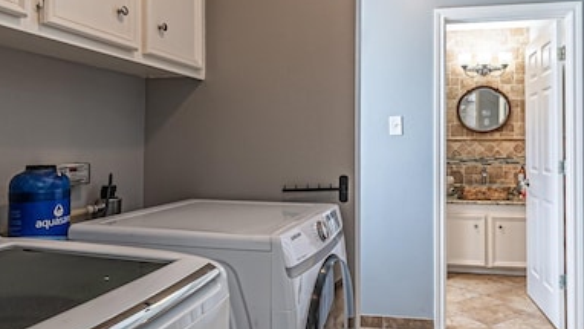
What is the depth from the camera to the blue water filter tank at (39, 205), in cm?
129.3
